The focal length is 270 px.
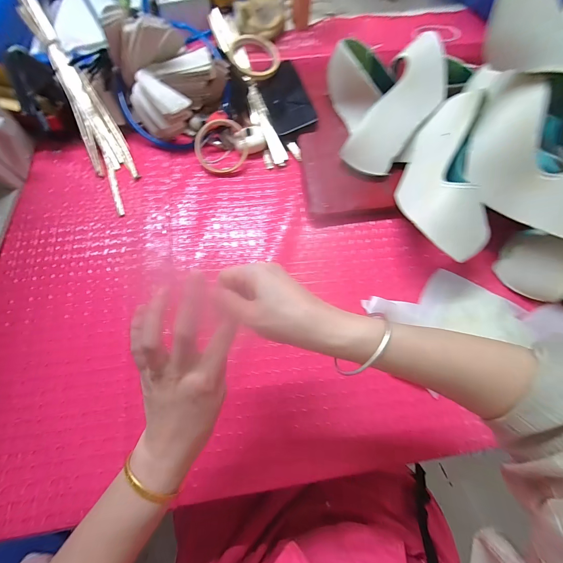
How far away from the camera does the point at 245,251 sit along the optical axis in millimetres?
408

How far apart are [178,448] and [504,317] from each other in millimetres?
431

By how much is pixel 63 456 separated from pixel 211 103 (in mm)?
560

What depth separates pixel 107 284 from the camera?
381mm

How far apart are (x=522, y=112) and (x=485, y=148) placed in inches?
1.78

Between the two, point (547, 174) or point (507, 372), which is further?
point (547, 174)

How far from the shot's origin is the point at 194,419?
19.8 cm

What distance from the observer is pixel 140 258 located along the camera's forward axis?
1.290ft

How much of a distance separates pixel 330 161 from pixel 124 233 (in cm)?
34.8

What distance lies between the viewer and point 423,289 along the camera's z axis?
0.394 m

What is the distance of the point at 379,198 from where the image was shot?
0.429 metres

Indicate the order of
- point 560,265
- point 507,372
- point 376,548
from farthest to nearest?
1. point 560,265
2. point 376,548
3. point 507,372

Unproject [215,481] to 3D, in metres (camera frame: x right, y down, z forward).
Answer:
(-0.077, 0.233, 0.305)

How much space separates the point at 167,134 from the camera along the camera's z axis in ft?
1.492

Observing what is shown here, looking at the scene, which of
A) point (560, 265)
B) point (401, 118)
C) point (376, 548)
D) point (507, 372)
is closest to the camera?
point (507, 372)

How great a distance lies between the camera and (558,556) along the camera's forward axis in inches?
6.25

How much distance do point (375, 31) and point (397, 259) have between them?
0.469m

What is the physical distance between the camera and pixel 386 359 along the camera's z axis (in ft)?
0.643

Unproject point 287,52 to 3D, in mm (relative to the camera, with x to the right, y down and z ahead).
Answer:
(9, -423, 509)

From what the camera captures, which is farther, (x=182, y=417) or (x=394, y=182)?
(x=394, y=182)

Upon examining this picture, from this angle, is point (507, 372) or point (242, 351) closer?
point (507, 372)

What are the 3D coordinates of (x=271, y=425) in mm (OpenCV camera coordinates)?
(-14, 177, 329)

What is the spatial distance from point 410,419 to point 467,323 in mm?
154
